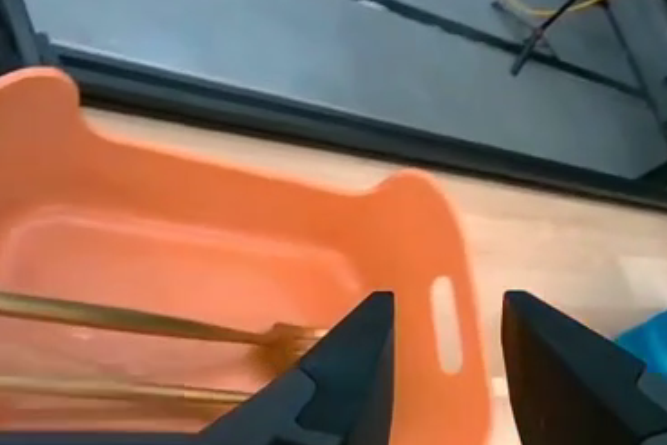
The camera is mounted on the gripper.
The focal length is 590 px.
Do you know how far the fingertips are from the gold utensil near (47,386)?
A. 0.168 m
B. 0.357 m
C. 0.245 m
A
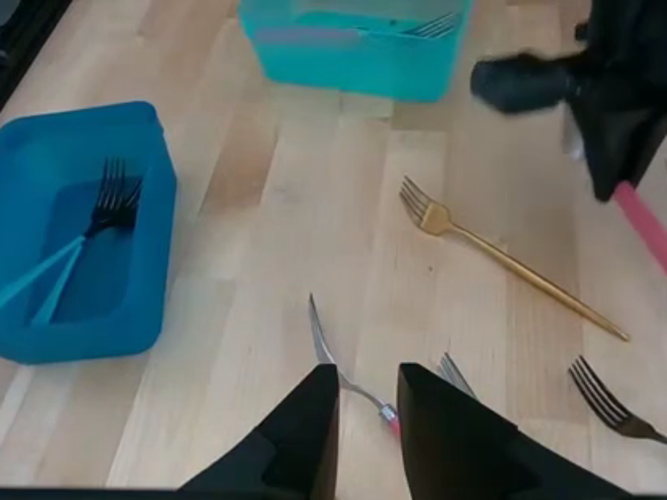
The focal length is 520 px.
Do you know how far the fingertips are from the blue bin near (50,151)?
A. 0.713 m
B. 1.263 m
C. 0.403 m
C
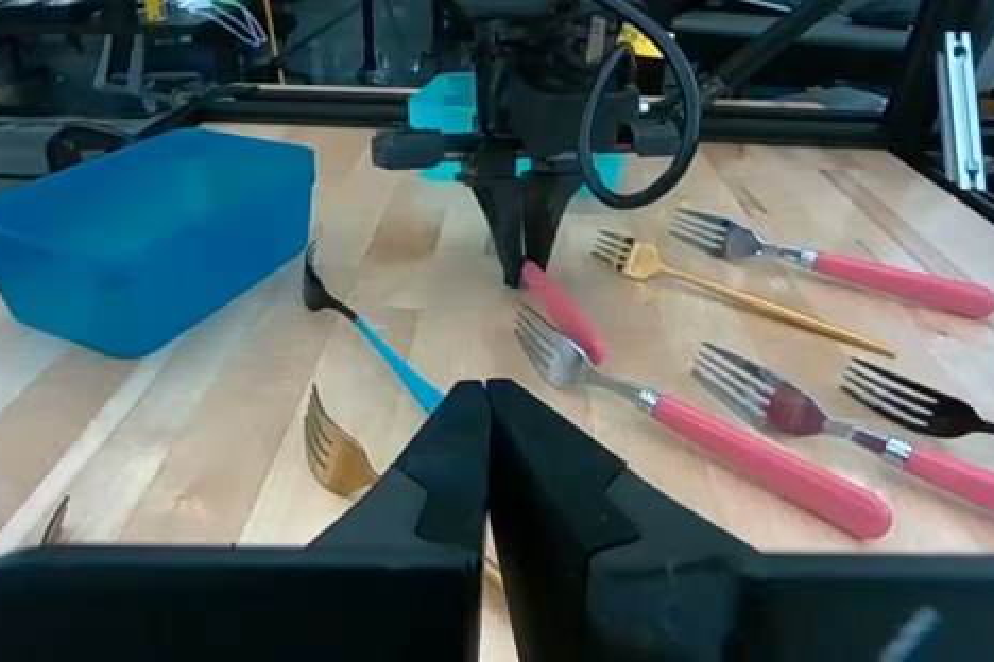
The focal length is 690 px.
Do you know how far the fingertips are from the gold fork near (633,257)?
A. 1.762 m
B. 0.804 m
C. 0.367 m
C
